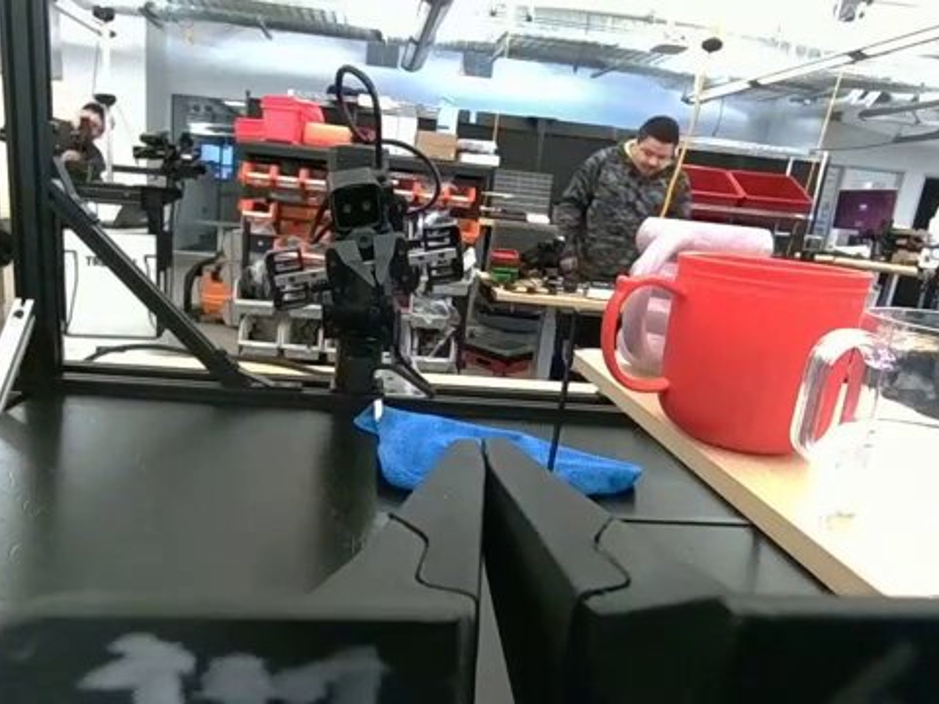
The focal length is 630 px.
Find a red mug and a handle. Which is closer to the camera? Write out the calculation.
Red mug: pixel (758, 304), depth ≈ 29.1 cm
Handle: pixel (628, 284), depth ≈ 32.6 cm
Depths: 29.1 < 32.6
Closer to the camera: red mug
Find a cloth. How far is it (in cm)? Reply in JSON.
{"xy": [415, 433], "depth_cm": 67.1}
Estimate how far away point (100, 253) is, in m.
0.712
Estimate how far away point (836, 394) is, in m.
0.217
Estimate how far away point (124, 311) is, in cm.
351.3
